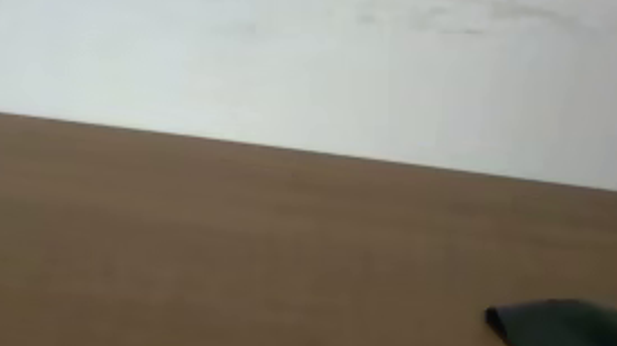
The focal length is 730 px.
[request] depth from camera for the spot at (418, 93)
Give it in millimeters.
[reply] That's 619 mm.
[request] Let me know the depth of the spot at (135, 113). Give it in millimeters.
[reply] That's 634 mm.
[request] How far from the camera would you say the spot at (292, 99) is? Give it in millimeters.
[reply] Estimated at 625 mm.
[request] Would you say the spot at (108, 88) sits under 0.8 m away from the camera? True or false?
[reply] true
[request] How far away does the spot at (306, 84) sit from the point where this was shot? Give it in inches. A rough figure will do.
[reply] Close to 24 in.
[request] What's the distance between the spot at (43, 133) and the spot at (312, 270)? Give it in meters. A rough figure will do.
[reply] Looks like 0.28 m.
